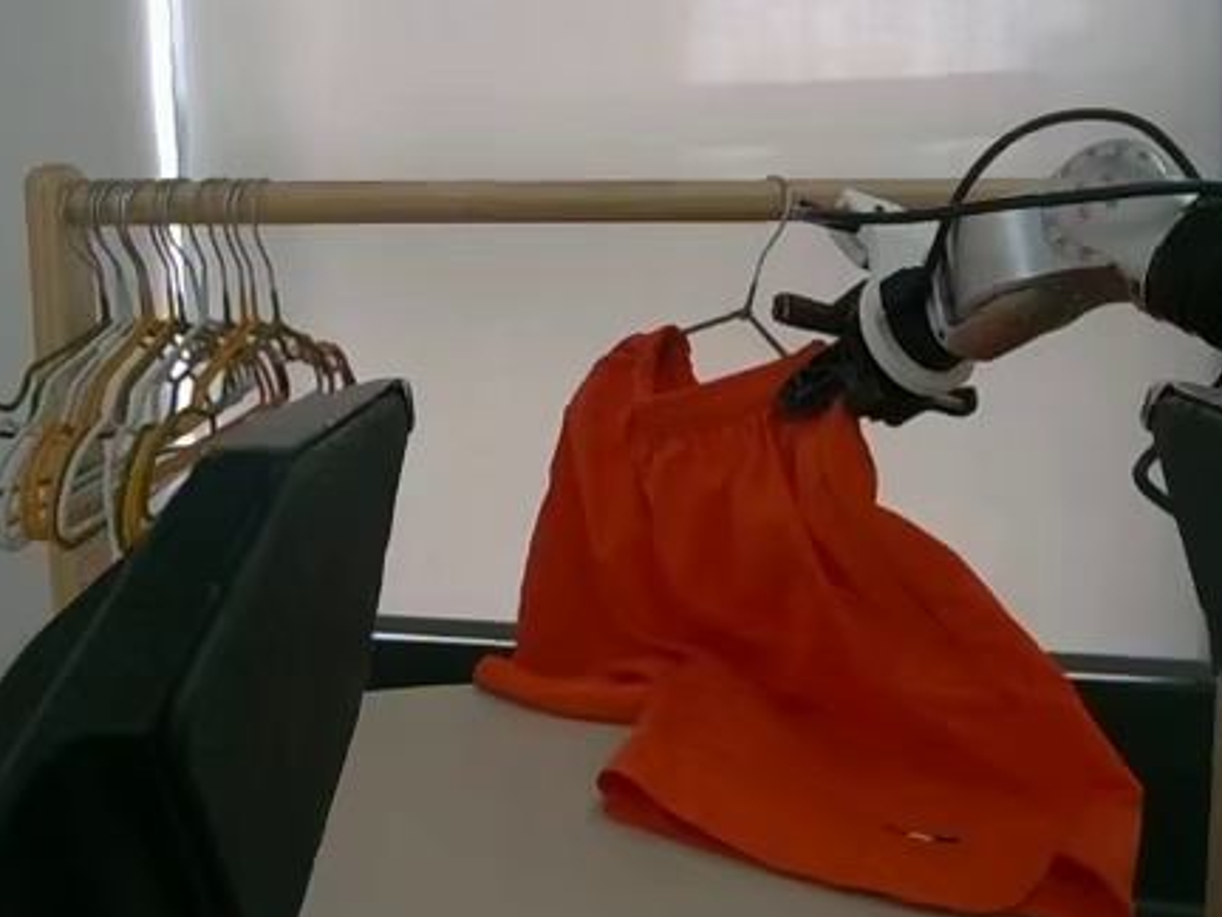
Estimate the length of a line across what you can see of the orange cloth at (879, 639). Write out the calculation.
True size ≈ 34.3 cm
Opposite edges: (535, 529), (1082, 704)
Size in the image = √((1082 − 535)² + (704 − 529)²) = 574 px
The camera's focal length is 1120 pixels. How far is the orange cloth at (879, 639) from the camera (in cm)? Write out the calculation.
Distance = focal length × true size ÷ size in the image = 1120 × 34.3 ÷ 574 = 66.9 cm
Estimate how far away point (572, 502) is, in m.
0.71
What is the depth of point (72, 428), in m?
0.71
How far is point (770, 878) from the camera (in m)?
0.51
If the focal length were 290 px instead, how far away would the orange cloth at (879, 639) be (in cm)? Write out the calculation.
Distance = focal length × true size ÷ size in the image = 290 × 34.3 ÷ 574 = 17.3 cm
